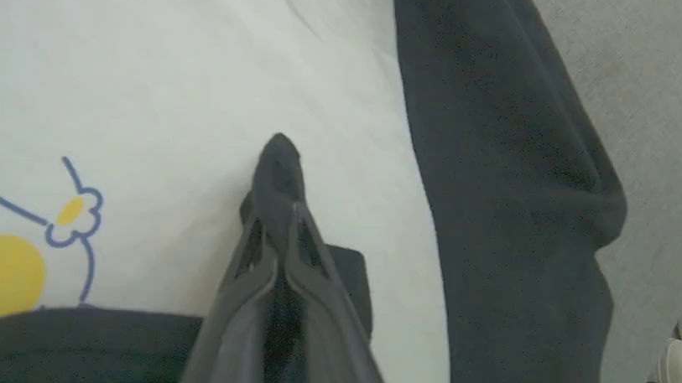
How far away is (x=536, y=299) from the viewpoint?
0.168m

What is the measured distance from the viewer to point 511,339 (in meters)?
0.160

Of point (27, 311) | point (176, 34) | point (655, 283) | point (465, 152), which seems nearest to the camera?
point (27, 311)

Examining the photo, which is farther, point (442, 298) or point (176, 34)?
point (442, 298)

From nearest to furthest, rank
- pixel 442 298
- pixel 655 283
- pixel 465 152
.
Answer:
pixel 442 298 < pixel 465 152 < pixel 655 283

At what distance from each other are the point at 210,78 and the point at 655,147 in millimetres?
231

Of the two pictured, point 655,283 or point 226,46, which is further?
point 655,283

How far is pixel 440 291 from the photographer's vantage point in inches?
6.15

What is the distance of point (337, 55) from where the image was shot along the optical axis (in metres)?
0.164

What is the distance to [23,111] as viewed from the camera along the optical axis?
0.106 m

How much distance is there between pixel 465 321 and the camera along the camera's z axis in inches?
6.17

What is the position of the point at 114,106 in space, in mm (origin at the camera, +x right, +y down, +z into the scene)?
(-71, -27, 119)

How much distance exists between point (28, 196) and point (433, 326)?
0.136m

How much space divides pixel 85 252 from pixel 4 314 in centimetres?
2.5

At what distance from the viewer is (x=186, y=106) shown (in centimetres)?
13.0

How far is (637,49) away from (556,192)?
132 millimetres

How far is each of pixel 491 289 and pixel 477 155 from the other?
53 mm

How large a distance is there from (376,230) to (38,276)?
0.351 ft

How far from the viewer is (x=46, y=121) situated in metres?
0.108

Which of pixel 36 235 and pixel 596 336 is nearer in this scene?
pixel 36 235

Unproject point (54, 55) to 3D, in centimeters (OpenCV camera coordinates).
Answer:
(-8.9, -4.3, 11.5)

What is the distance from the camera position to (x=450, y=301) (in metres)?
0.157

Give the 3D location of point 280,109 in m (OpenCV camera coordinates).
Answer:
(-0.022, -0.030, 0.146)
